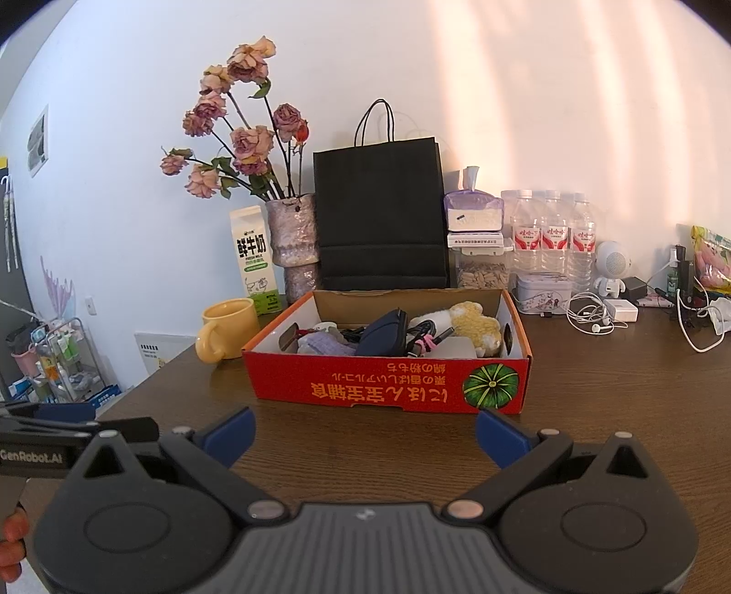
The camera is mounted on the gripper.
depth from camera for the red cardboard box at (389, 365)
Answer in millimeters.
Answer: 349 mm.
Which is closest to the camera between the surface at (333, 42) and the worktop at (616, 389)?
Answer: The worktop at (616, 389).
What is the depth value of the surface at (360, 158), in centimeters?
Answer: 59.6 cm.
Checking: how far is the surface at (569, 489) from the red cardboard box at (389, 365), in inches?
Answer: 11.6 in.
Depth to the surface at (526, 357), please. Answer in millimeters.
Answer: 317 mm.
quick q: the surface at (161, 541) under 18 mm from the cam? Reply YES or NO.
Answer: NO.
